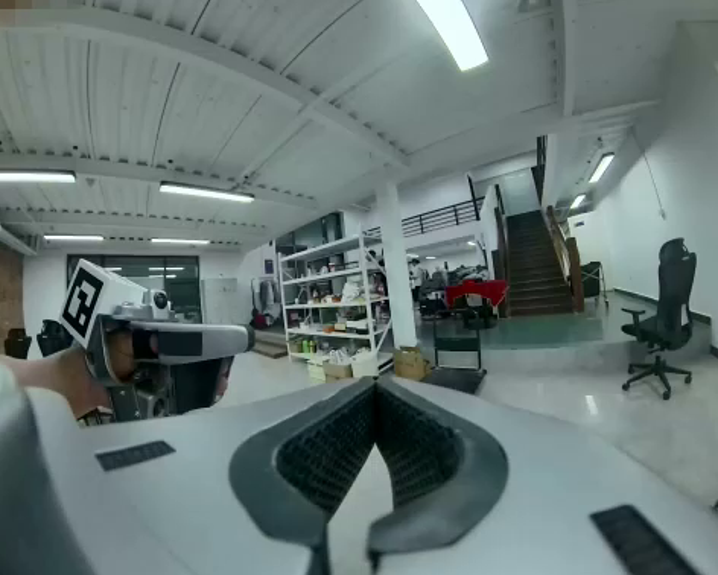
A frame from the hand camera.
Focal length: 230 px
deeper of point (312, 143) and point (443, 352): point (443, 352)
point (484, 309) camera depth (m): 3.67
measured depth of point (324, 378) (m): 2.99
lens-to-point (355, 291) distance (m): 3.04
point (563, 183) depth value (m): 3.27
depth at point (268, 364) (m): 4.11
